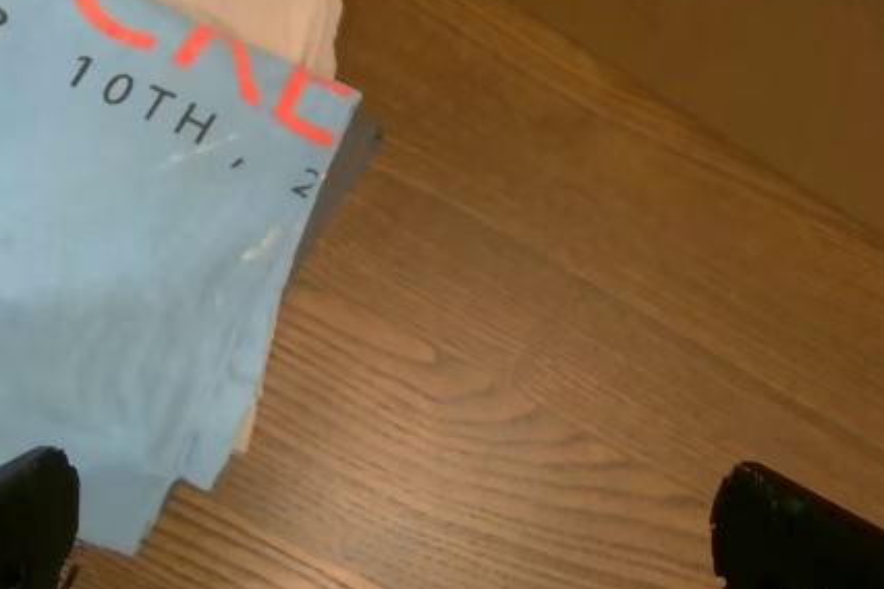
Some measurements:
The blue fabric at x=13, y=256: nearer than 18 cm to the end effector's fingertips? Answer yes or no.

no

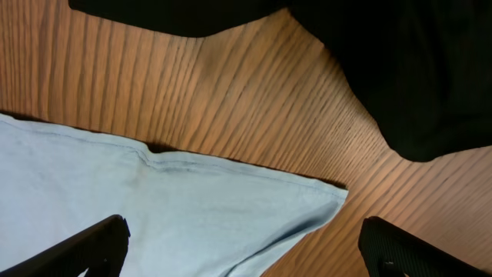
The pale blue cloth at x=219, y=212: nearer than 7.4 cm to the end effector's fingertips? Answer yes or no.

no

